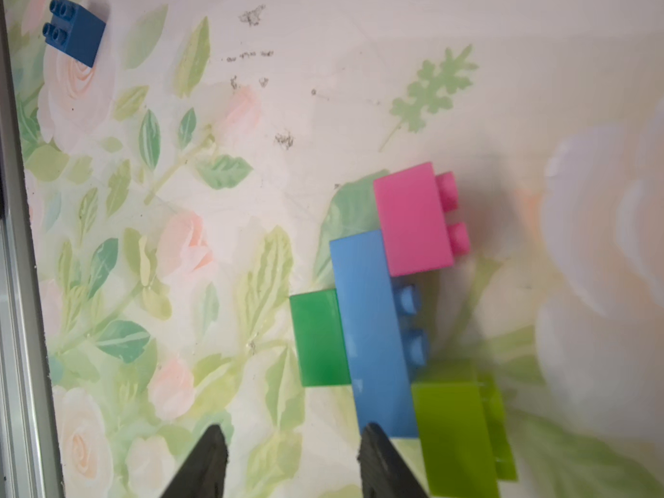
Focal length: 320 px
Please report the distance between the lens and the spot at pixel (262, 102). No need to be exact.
About 178 millimeters

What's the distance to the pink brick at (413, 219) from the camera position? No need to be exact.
About 116 millimeters

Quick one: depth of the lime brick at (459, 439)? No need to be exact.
About 109 millimeters

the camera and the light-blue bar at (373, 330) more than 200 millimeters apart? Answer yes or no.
No

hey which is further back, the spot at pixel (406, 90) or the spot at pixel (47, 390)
The spot at pixel (47, 390)

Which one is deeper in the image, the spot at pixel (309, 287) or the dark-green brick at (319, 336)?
The spot at pixel (309, 287)

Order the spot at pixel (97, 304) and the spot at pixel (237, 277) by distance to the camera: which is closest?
The spot at pixel (237, 277)

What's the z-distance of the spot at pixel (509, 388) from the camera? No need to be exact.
About 130 millimeters

